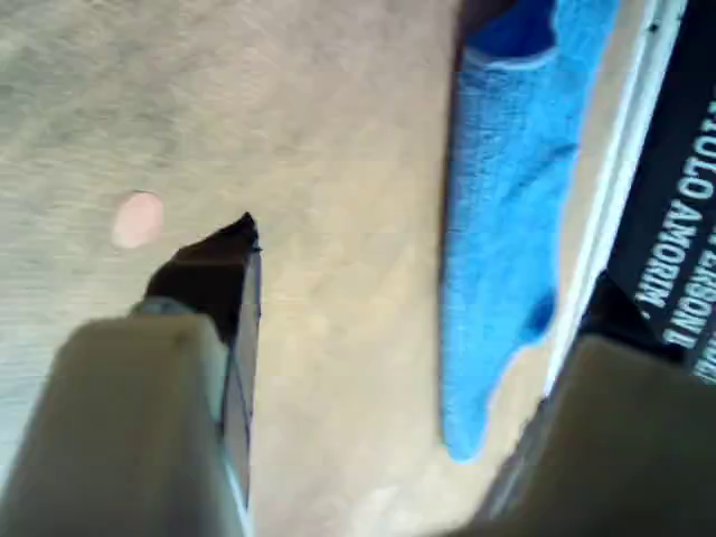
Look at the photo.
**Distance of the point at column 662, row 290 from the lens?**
It's roughly 66.4 centimetres from the lens.

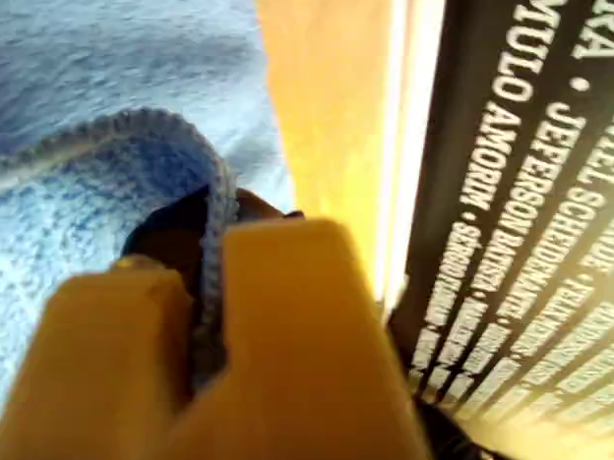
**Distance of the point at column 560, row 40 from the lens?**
It's roughly 35.7 centimetres from the lens.

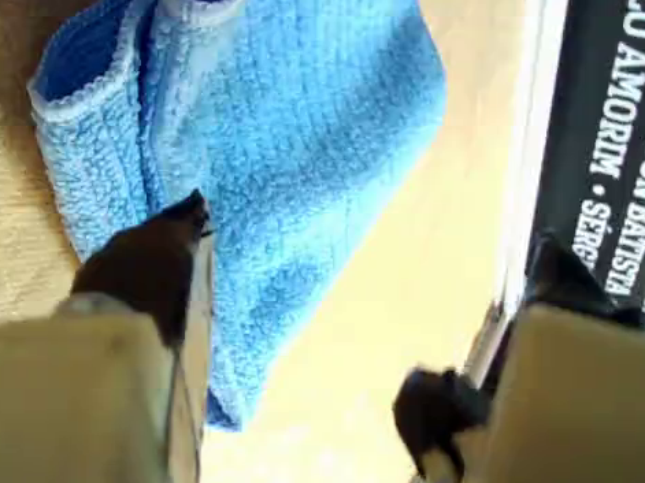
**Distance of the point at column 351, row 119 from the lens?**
It's roughly 24.8 centimetres from the lens.

